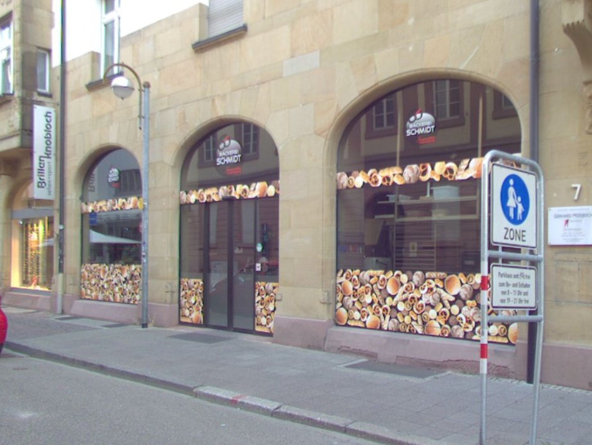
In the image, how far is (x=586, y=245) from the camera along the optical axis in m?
6.33

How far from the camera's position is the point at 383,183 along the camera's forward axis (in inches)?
335

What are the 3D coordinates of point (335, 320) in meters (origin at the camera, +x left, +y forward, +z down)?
(-0.59, 9.10, 1.41)

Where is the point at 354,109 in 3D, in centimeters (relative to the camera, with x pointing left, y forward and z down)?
(-85, 887, -156)

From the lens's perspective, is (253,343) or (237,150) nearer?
(253,343)

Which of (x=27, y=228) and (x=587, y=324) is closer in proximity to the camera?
(x=587, y=324)

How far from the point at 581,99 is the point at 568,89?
205mm

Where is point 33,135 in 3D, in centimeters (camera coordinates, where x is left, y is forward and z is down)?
(615, 1529, -198)

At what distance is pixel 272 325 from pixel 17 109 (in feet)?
30.6

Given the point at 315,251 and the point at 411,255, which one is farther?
the point at 411,255

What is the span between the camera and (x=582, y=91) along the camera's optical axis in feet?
21.1

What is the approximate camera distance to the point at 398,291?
8330 mm

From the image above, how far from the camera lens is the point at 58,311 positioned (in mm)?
15010

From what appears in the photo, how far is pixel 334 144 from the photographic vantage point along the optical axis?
30.0 ft

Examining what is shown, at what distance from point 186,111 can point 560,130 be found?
7.14 metres

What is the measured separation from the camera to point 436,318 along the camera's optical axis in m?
7.86

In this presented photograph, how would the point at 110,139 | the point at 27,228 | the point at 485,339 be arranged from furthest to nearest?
the point at 27,228 > the point at 110,139 > the point at 485,339

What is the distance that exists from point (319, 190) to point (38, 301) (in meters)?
10.1

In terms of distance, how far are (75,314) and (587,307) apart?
11600 millimetres

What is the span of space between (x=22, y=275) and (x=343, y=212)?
12446 millimetres

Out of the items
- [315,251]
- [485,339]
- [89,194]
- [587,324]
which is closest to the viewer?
[587,324]

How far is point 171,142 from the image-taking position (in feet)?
39.5

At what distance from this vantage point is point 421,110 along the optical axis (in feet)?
32.8
